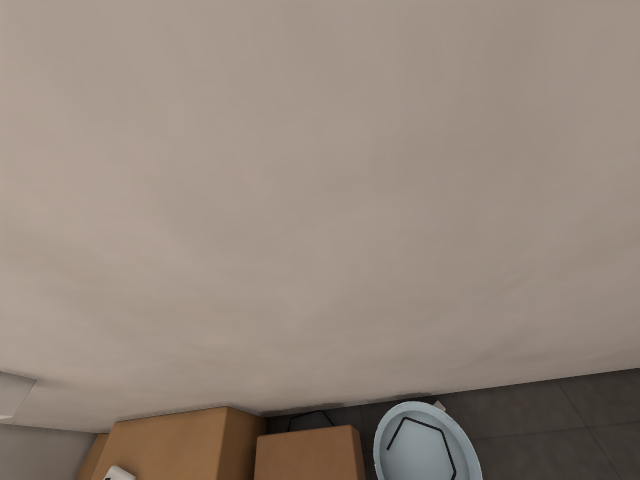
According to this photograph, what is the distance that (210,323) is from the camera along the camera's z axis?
54.1 centimetres

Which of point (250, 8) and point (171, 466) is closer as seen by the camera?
point (250, 8)

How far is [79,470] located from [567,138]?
89.66 inches

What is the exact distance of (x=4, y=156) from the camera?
9.81 inches

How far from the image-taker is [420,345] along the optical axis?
2.431 feet

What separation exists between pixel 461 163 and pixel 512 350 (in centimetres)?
87.7

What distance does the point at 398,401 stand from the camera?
1.331 metres

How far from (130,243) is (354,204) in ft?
1.054

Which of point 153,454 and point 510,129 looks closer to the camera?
point 510,129

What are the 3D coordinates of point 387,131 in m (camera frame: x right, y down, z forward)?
(0.071, -0.115, 0.259)

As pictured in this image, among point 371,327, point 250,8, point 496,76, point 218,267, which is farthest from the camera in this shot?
point 371,327

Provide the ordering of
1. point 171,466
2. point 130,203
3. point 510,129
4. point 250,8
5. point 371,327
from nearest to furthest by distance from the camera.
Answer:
point 250,8 < point 510,129 < point 130,203 < point 371,327 < point 171,466

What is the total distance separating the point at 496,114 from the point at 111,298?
0.638 meters

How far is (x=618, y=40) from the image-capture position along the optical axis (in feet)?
0.706

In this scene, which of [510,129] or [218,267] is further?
[218,267]

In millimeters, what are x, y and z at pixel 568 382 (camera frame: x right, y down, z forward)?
(1233, 707, 1215)

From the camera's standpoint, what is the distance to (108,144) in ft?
0.813

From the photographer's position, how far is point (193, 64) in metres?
0.206

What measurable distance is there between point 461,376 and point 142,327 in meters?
1.197

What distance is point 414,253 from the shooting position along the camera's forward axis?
413mm

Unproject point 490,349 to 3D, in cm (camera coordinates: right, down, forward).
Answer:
(56.9, 36.6, 81.8)

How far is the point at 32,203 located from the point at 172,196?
0.162 metres

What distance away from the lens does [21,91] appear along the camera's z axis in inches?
8.29
